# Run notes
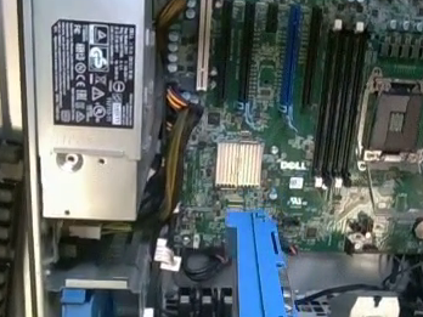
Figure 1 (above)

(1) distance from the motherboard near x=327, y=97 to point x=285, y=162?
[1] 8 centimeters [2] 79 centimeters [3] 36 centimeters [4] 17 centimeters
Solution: 1
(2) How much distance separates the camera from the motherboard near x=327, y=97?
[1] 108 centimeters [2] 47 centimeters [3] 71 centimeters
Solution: 2
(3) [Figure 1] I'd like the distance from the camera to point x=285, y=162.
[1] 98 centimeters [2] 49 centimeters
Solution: 2
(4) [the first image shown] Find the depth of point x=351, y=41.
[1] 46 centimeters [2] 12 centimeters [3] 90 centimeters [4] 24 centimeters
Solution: 1
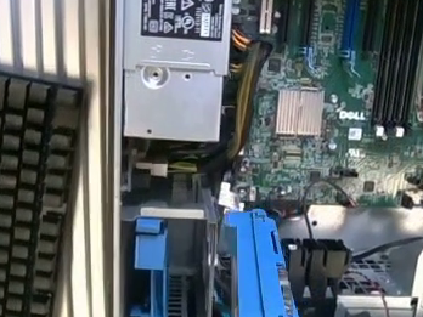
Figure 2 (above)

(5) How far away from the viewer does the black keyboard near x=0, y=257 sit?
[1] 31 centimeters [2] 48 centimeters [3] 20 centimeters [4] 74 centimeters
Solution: 2
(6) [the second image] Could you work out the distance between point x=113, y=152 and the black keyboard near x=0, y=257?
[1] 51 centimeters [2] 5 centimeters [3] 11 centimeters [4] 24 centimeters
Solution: 4
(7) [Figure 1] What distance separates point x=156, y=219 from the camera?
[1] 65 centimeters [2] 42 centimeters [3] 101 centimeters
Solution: 2
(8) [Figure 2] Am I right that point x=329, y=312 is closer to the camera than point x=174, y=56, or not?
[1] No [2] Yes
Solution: 1
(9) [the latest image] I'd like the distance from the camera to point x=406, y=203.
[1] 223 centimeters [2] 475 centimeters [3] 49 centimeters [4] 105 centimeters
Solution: 3
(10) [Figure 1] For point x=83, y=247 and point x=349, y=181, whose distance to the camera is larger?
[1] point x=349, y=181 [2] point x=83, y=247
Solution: 1
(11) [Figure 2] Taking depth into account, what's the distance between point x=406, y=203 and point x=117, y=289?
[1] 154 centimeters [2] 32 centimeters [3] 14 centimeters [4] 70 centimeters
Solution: 2
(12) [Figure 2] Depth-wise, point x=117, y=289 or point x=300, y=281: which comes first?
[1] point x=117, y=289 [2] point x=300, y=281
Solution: 1
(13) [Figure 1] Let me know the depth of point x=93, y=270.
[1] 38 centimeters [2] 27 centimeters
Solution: 1
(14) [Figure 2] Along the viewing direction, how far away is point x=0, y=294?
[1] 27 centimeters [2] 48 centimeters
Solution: 2
